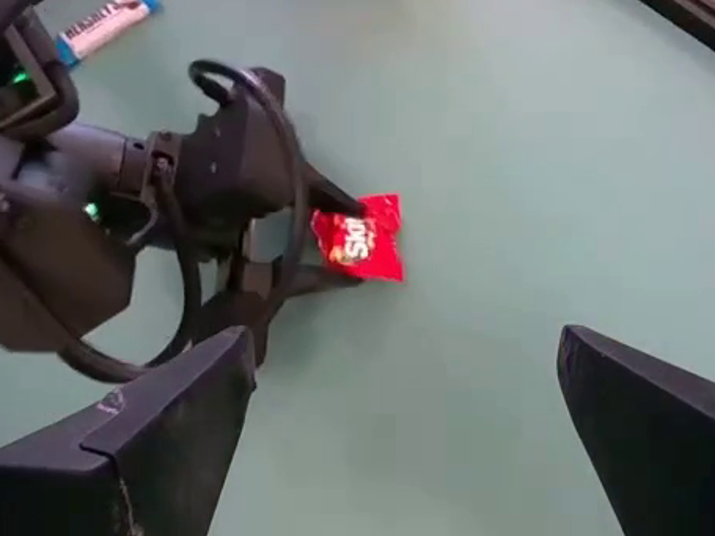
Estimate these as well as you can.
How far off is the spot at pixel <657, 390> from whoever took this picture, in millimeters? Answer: roughly 76 mm
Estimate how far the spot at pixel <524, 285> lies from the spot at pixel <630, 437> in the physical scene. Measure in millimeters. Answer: roughly 268 mm
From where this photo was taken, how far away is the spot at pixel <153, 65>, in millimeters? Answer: roughly 430 mm
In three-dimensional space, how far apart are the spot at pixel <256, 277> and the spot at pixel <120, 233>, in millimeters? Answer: roughly 77 mm
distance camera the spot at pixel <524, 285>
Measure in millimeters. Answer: roughly 341 mm
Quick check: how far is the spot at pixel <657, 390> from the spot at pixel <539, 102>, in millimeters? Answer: roughly 348 mm
